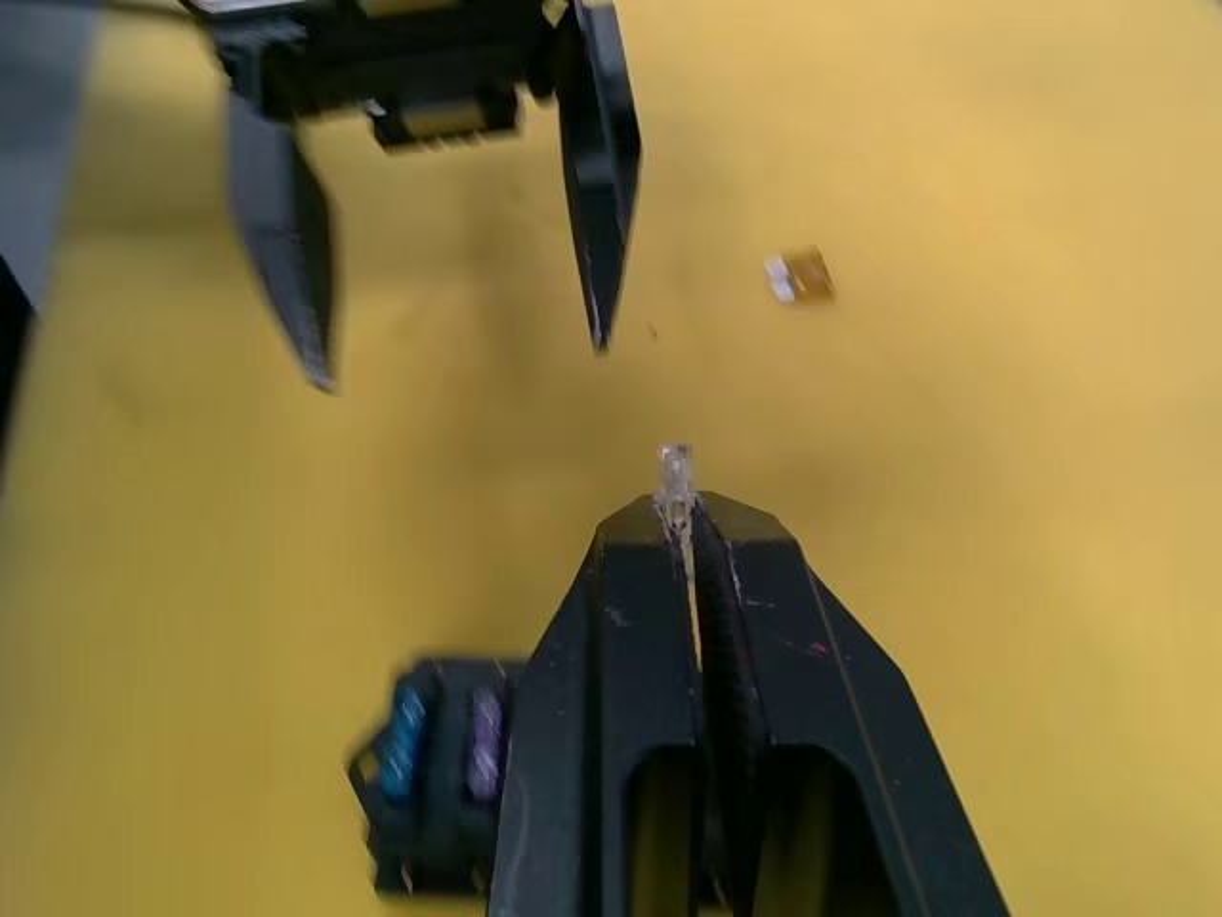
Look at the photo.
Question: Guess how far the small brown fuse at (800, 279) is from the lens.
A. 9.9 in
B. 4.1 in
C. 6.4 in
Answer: A.

